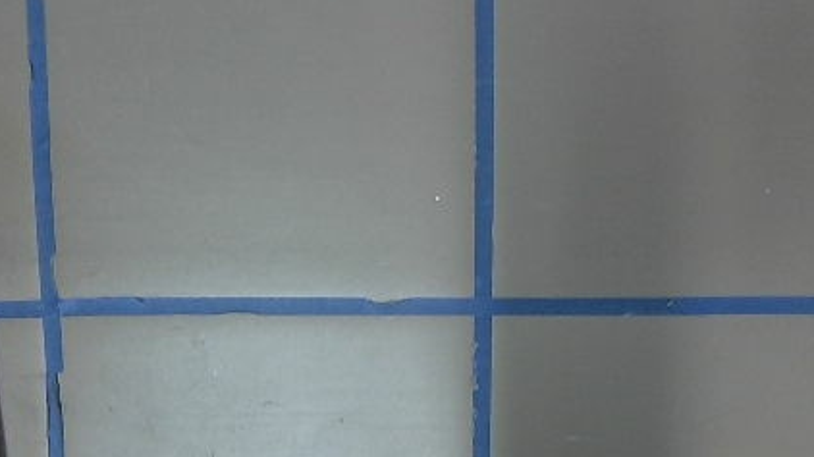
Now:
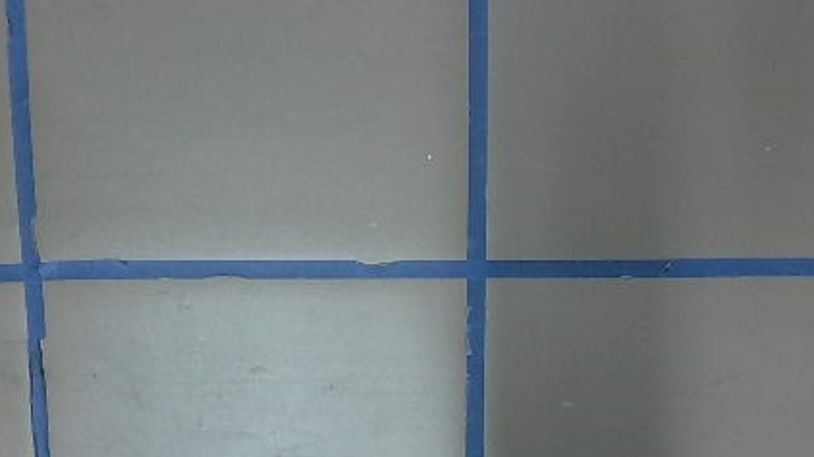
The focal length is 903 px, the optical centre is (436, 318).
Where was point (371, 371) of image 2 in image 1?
[380, 405]
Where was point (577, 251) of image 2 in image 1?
[581, 289]
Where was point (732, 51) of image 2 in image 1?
[731, 95]
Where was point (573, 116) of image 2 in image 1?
[577, 158]
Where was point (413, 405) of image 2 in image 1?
[421, 439]
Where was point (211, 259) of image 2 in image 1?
[224, 296]
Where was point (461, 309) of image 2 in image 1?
[468, 345]
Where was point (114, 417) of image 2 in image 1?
[129, 450]
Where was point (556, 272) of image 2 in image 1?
[561, 310]
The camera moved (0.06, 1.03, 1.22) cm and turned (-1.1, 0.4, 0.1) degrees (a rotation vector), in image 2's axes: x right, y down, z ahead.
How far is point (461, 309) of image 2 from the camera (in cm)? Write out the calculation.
Same point in image 1: (468, 345)
Lens distortion: small
Corrected for the turn = (468, 345) rotated by (1.1, -0.4, -0.1) degrees = (462, 328)
Parallax in y = 328 − 309 = 19 px
Pixels from centre = 328 − 318 = 10 px
Depth = (focal length × move down − pixels from centre × move ahead) ÷ parallax = (903 × 1.03 − 10 × 1.22) ÷ 19 = (930.09 − 12.2) ÷ 19 = 917.89 ÷ 19 = 48.3 cm
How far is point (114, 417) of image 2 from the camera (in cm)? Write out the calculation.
Same point in image 1: (129, 450)
Lens distortion: small
Corrected for the turn = (129, 450) rotated by (1.1, -0.4, -0.1) degrees = (123, 433)
Parallax in y = 433 − 417 = 16 px
Pixels from centre = 433 − 318 = 115 px
Depth = (focal length × move down − pixels from centre × move ahead) ÷ parallax = (903 × 1.03 − 115 × 1.22) ÷ 16 = (930.09 − 140.3) ÷ 16 = 789.79 ÷ 16 = 49.4 cm
